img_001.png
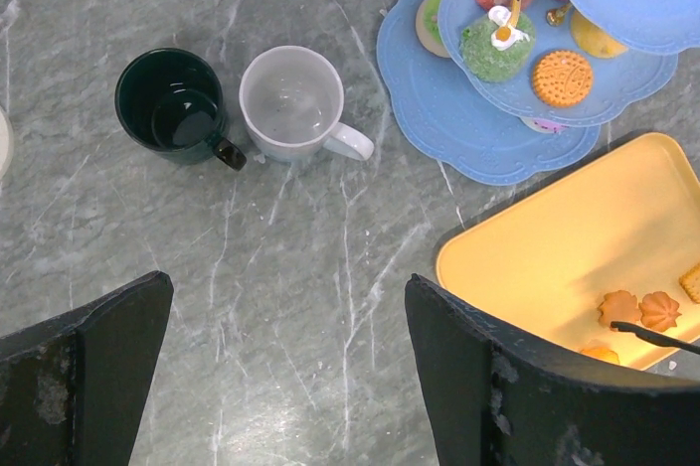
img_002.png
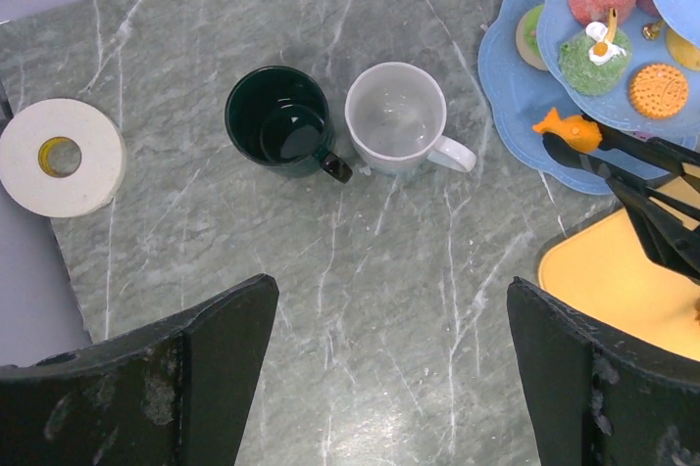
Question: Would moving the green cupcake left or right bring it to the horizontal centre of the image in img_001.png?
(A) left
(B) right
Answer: (A)

